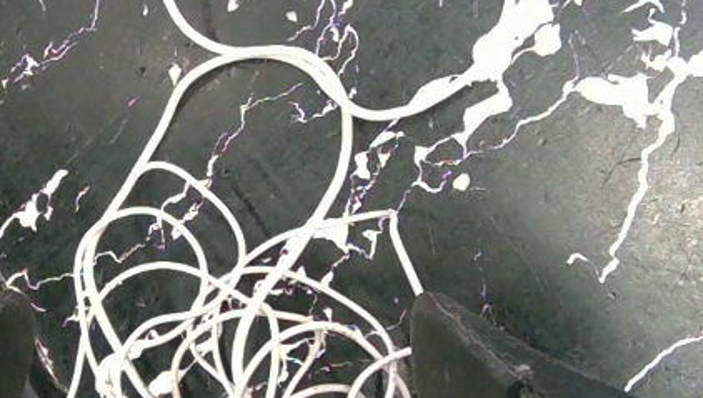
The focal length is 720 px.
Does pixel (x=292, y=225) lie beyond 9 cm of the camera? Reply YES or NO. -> YES
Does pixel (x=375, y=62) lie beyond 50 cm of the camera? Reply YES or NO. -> NO
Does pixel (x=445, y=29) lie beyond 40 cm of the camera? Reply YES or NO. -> NO
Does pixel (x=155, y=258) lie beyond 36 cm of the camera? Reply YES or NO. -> NO
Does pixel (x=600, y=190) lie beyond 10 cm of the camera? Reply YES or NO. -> YES
